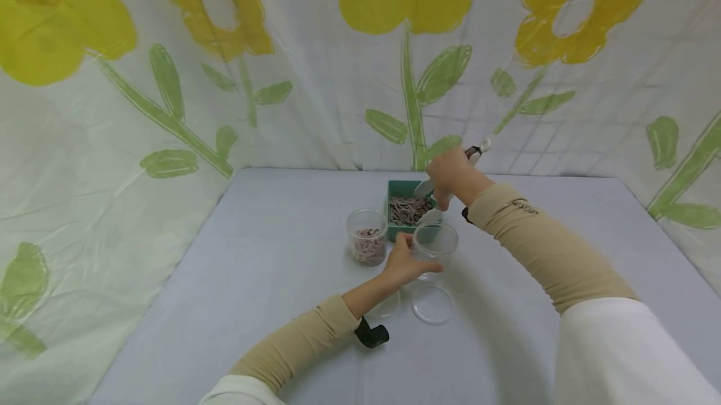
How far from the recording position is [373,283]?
1.257ft

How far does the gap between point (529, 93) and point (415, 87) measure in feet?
0.72

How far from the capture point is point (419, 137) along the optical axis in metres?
0.64

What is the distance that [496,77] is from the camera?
0.50m

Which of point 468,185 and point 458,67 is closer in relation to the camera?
point 468,185

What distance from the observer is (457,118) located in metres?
0.58

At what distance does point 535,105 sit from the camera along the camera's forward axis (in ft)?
1.77

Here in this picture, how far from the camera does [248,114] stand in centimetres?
60.0

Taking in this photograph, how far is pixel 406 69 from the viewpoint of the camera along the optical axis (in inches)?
19.97

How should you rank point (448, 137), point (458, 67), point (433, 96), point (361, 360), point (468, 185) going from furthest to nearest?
point (448, 137), point (433, 96), point (458, 67), point (361, 360), point (468, 185)

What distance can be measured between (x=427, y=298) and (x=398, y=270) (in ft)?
0.41

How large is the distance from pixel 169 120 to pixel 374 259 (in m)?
0.49

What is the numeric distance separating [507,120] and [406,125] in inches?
8.46

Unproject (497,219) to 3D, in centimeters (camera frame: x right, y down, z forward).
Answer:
(15.9, 2.2, 31.9)

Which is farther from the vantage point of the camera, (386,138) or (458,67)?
(386,138)

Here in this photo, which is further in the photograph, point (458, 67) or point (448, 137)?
point (448, 137)

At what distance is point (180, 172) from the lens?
1.810ft

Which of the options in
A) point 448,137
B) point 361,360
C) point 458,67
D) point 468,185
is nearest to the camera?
point 468,185

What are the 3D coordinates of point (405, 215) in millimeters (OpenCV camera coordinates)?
(91, 32, 587)

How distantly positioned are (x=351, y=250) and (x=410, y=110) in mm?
360

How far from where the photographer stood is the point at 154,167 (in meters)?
0.49

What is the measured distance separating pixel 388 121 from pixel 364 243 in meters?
0.30

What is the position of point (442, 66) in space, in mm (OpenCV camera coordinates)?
(146, -285, 499)
